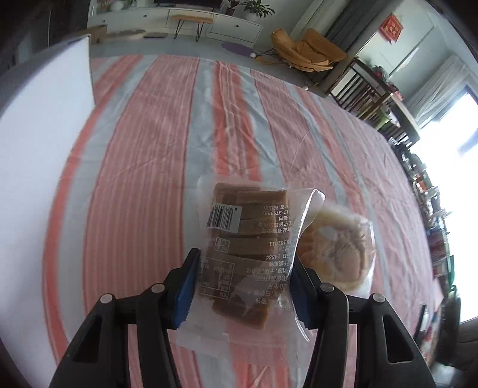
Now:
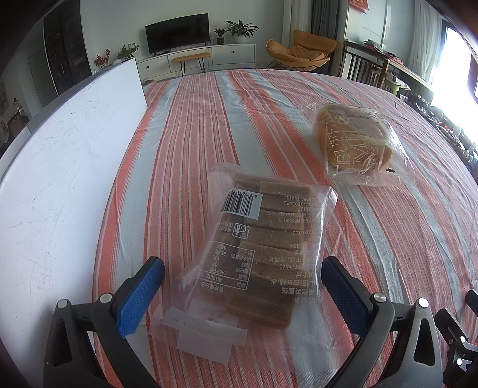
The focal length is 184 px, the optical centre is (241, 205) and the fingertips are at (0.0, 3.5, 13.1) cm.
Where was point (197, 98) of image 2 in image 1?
[158, 109]
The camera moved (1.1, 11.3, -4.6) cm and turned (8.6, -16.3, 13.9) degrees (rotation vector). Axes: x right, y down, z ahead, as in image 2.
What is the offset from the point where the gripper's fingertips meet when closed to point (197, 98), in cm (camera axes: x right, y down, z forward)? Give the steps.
In image 1: (158, 109)
Lens distortion: too large to triangulate
Estimated depth ≈ 25.9 cm
Right of the camera ≈ -7.2 cm
Down from the camera ≈ -17.6 cm
Offset = (right, down, depth) - fingertips = (-7.2, -17.6, 25.9) - (0.0, 3.5, 13.1) = (-7.2, -21.1, 12.8) cm
Between the fingers? no
